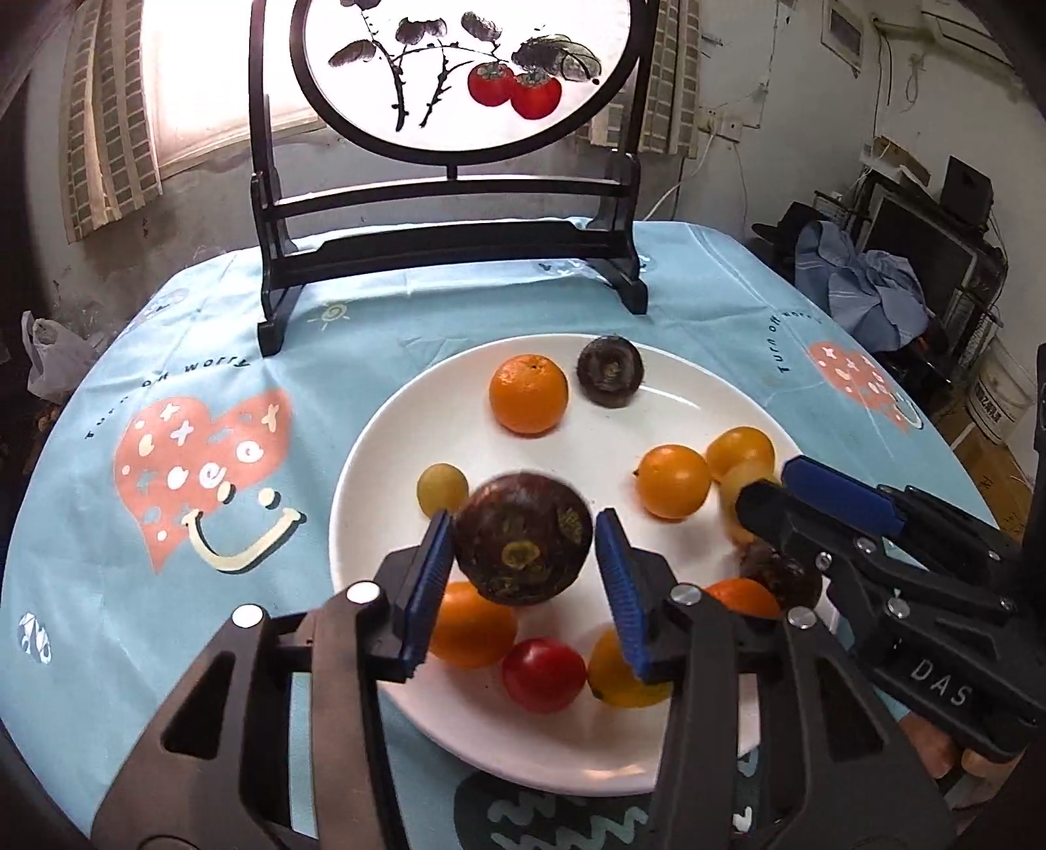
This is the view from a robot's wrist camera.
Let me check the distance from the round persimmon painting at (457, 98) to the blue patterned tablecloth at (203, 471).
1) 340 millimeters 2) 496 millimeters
1

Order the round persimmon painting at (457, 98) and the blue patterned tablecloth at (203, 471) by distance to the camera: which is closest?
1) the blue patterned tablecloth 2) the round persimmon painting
1

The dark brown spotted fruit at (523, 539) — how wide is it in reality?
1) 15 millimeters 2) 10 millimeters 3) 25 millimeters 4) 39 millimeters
4

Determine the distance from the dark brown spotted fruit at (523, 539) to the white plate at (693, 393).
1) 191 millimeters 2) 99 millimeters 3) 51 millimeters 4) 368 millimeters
1

